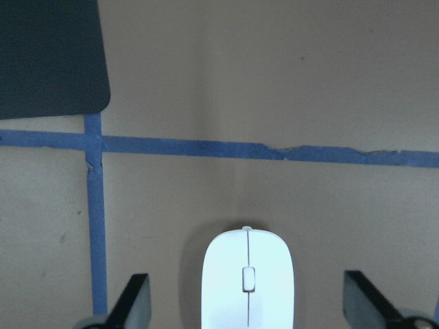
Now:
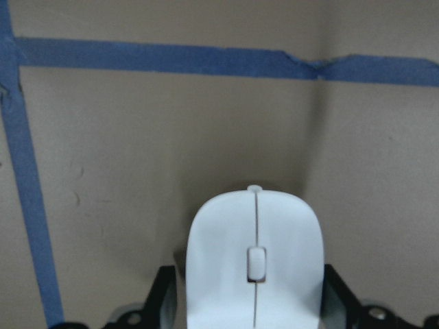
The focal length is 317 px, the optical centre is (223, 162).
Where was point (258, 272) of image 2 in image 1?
[250, 285]
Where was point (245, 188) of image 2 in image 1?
[241, 228]
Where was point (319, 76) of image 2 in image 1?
[284, 158]
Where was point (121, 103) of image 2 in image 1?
[162, 174]
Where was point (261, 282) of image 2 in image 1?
[252, 291]
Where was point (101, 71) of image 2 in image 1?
[152, 155]
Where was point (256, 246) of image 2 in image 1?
[248, 266]
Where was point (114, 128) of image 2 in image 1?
[157, 189]
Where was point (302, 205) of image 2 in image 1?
[278, 239]
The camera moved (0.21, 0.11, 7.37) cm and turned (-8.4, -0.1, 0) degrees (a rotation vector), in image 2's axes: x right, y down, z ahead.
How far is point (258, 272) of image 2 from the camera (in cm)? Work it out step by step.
Match in image 1: (250, 285)
Lens distortion: small
Without the rotation = (250, 285) rotated by (8.4, 0.1, 0) degrees = (249, 234)
Shift in y = 234 − 272 = -38 px
Pixels from centre = 234 − 162 = 72 px
Depth = (focal length × move down − pixels from centre × move ahead) / shift = (317 × 0.11 − 72 × 7.37) / (-38) = (34.87 − 530.64) / (-38) = -495.77 / (-38) = 13.0 cm
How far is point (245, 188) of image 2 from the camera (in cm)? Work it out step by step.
Match in image 1: (241, 228)
Lens distortion: small
Without the rotation = (241, 228) rotated by (8.4, 0.1, 0) degrees = (241, 181)
Shift in y = 181 − 188 = -7 px, too small to triangulate
Depth by eye ≈ 13.7 cm
